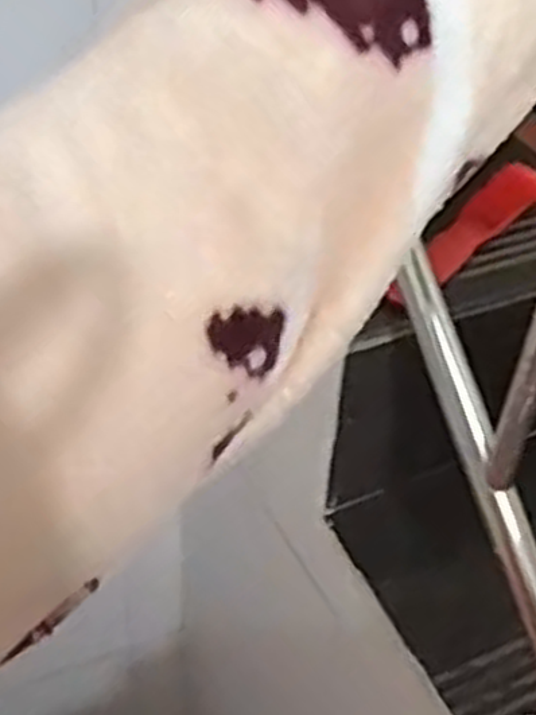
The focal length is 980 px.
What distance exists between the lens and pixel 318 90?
0.194 m

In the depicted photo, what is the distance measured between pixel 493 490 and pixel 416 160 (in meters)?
0.483

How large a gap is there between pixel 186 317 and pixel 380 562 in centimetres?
81.5

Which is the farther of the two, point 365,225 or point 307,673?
point 307,673

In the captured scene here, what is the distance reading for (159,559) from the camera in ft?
4.208

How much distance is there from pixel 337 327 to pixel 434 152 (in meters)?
0.045

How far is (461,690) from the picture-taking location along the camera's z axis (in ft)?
2.398

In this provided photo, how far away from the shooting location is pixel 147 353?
18.8cm

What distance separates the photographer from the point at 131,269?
18.5cm

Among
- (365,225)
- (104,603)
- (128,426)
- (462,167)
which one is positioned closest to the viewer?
(128,426)

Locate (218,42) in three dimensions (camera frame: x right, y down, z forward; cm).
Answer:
(-1.0, -6.3, 19.0)

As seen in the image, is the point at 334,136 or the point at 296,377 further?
the point at 296,377

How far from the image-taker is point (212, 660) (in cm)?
137.9

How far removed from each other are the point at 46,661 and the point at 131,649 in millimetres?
115

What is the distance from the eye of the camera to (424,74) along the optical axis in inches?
7.95

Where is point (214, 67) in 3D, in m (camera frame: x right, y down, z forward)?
(-0.011, -0.057, 0.190)

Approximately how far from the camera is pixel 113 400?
185mm

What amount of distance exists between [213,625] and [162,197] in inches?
49.09

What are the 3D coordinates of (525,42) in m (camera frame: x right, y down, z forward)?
(0.057, -0.069, 0.213)

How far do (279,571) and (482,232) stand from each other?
2.188 ft

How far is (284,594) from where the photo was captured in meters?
1.328

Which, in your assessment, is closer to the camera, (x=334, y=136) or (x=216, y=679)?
(x=334, y=136)

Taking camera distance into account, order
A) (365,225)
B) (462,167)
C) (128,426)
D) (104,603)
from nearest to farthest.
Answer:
(128,426)
(365,225)
(462,167)
(104,603)
